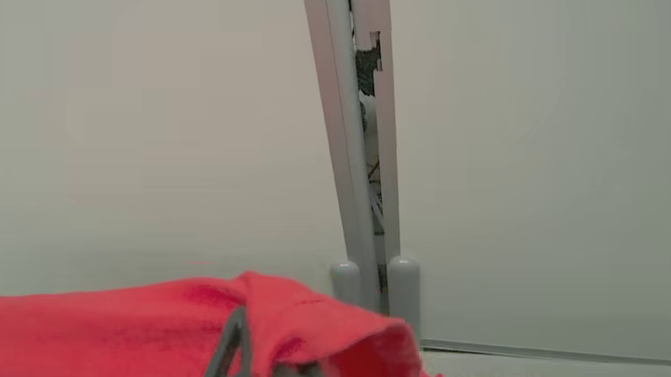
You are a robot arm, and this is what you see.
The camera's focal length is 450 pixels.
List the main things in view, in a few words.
Red cloth, pale panels, grey strips, rounded grey pegs
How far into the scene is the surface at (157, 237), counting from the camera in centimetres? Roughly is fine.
59cm.
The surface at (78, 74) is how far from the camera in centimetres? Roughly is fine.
I'd estimate 48cm.
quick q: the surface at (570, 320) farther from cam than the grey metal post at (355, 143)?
yes
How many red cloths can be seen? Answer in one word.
One
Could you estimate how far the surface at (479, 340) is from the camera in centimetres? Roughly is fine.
It's roughly 62cm from the lens.
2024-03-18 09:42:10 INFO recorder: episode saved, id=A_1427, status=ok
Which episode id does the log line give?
The episode id in the log line is A_1427.
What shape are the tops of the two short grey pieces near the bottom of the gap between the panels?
Rounded, like a dome
